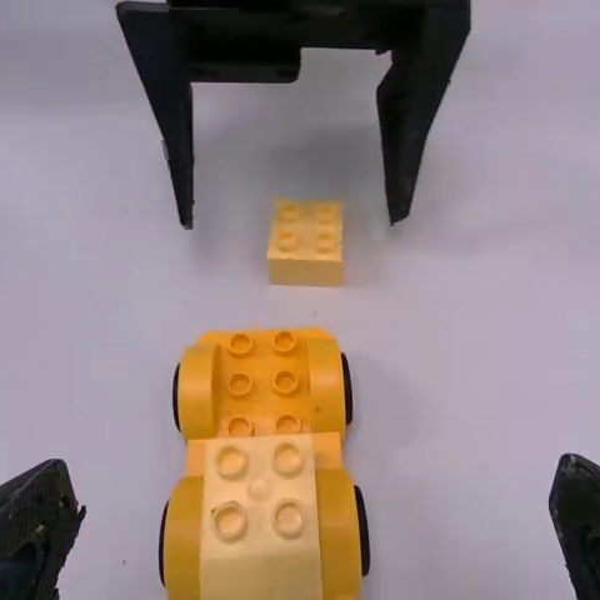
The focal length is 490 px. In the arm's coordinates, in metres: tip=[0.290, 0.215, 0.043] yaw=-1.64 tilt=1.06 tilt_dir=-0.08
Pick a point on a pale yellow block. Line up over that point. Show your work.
Pale yellow block: at (304, 250)
Where the gripper would land: (311, 528)
Offset right in the image ≈ -0.003 m
Offset up in the image ≈ 0.112 m
Image right, in the arm's axes = (cos(yaw), sin(yaw)) = (cos(-1.64), sin(-1.64)) = (-0.069, -0.998)
Image up, in the arm's axes = (-sin(yaw), cos(yaw)) = (0.998, -0.069)
Move = offset right · image right + offset up · image up = -0.003 · (-0.069, -0.998) + 0.112 · (0.998, -0.069) = (0.112, -0.005) m
Goal = tip + move = (0.290, 0.215) + (0.112, -0.005) = (0.402, 0.210) m
Distance to move = √(0.112² + (-0.005)²) = 0.112 m
Already lined up (within 0.02 m)? 0.112 ≥ 0.02, so no
